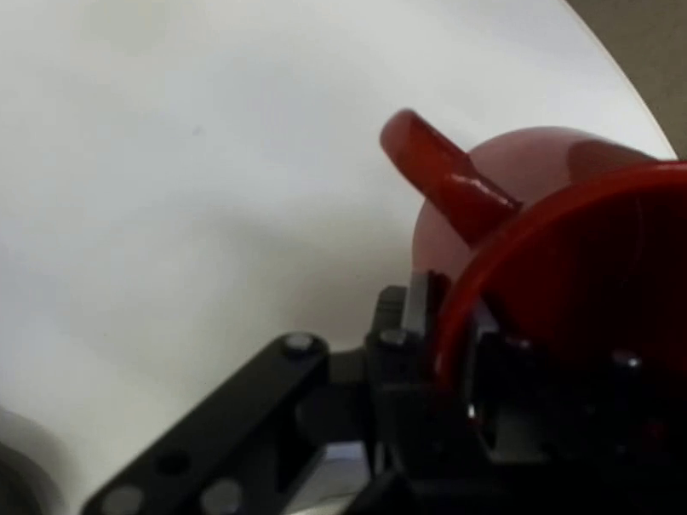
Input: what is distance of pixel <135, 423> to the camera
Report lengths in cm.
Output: 31.7 centimetres
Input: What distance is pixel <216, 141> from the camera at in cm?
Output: 26.8 centimetres
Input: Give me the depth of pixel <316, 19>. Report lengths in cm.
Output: 25.4 centimetres
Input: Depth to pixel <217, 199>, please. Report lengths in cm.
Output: 27.8 centimetres
